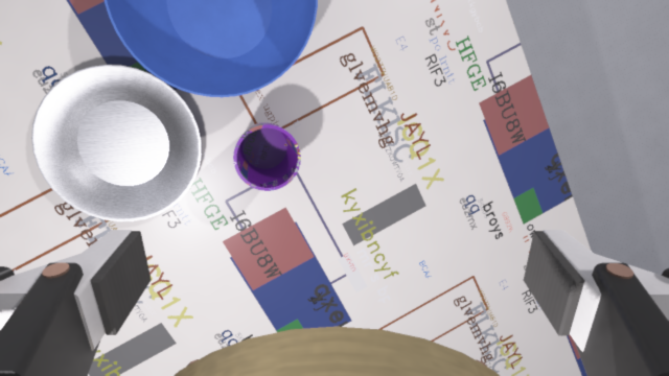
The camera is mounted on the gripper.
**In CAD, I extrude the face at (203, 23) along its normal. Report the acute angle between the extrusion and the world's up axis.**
0 degrees.

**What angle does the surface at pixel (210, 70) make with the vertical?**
40 degrees.

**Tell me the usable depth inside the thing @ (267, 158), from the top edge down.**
0.080 m.

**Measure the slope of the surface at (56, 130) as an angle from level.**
29 degrees.

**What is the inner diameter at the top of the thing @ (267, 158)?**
0.058 m.

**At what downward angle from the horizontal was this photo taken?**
73 degrees.

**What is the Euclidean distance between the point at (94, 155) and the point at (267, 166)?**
0.184 m.

